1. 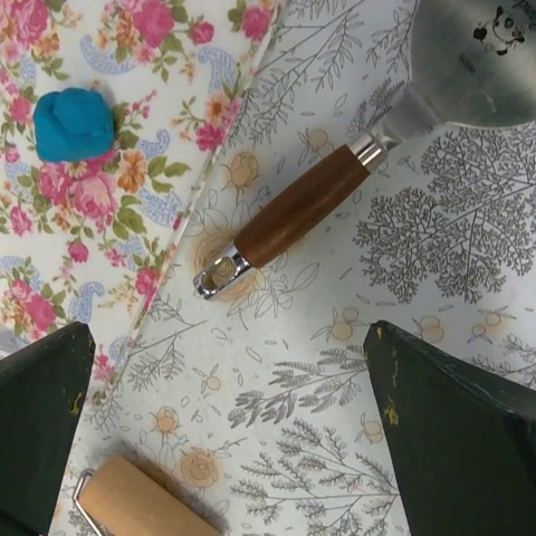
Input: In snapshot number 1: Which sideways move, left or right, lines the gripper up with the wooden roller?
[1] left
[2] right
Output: [1]
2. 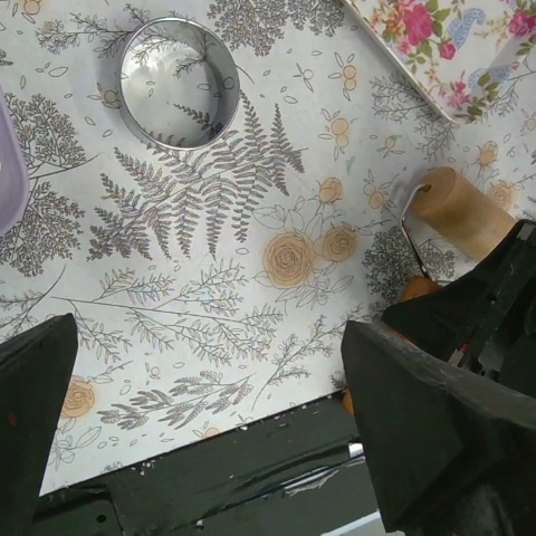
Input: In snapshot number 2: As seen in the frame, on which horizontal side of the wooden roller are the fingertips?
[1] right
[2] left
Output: [2]
